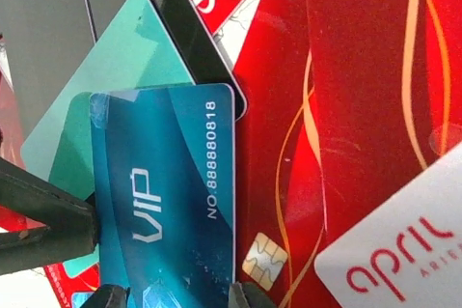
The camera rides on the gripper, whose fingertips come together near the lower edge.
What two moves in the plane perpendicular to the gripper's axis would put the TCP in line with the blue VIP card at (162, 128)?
0.6 cm to the left, then 3.3 cm up.
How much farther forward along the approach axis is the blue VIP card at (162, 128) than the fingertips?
2.7 cm.
